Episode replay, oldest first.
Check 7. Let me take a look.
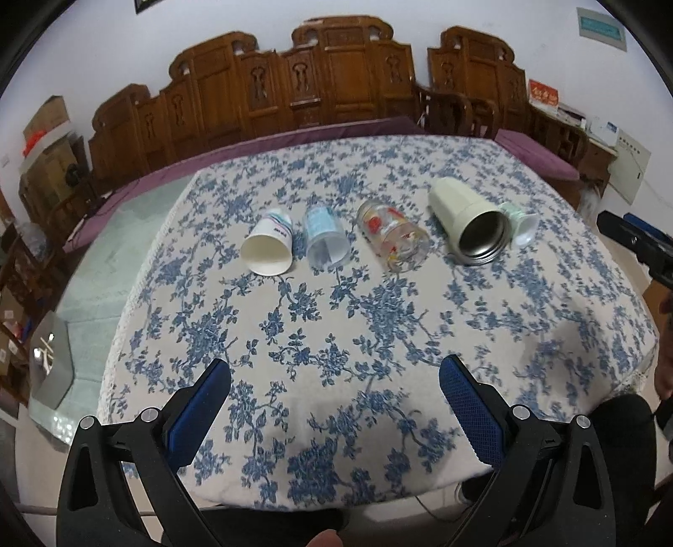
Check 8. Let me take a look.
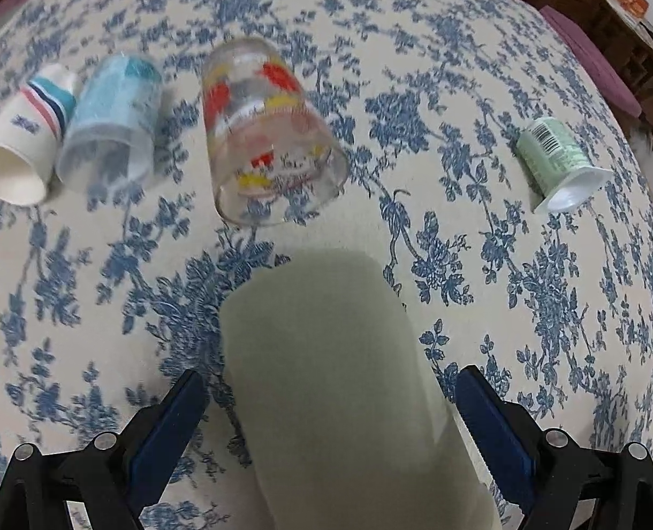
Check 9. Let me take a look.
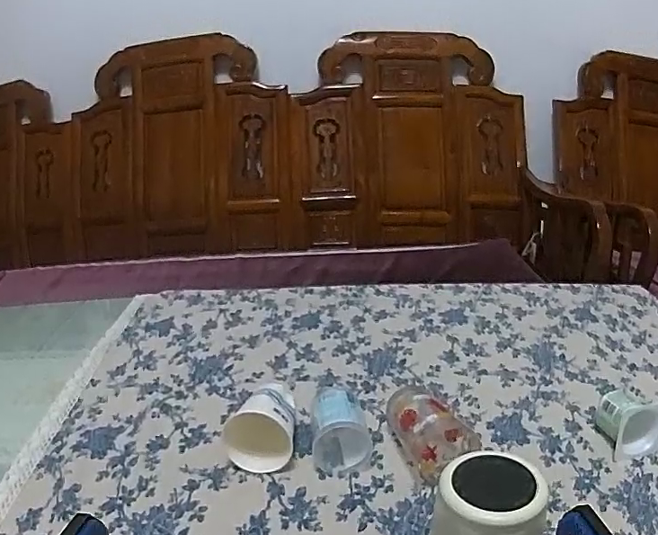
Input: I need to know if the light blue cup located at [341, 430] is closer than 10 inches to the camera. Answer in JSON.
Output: {"result": false}
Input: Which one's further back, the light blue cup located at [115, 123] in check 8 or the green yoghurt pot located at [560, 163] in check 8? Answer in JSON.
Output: {"result": "green yoghurt pot"}
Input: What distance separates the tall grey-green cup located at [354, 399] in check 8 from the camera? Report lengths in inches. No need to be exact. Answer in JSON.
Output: {"result_in": 6}
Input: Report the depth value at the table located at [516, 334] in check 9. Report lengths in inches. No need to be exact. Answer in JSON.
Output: {"result_in": 31}
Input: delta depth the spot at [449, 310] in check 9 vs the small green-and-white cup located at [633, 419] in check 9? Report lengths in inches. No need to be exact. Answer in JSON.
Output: {"result_in": 15}
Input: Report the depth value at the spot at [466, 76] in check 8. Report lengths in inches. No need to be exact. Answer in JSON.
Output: {"result_in": 10}
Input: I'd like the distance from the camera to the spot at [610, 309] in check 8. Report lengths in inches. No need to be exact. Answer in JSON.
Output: {"result_in": 8}
